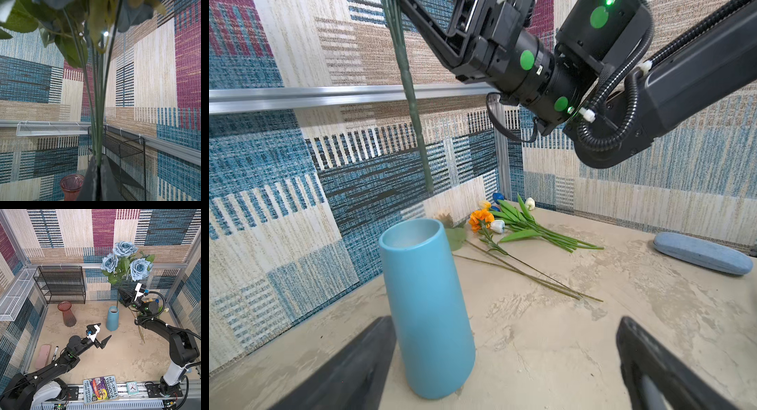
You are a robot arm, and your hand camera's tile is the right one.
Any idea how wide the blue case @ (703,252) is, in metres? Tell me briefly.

The true width of the blue case @ (703,252) is 0.06m.

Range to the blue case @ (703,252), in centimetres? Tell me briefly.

The estimated depth of the blue case @ (703,252) from the camera is 47cm.

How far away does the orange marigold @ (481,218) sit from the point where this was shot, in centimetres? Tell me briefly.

The orange marigold @ (481,218) has a depth from the camera of 68cm.

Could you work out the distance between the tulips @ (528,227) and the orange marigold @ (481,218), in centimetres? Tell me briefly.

As the crow flies, the tulips @ (528,227) to the orange marigold @ (481,218) is 14cm.

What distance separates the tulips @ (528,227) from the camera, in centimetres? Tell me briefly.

Measured from the camera, the tulips @ (528,227) is 67cm away.

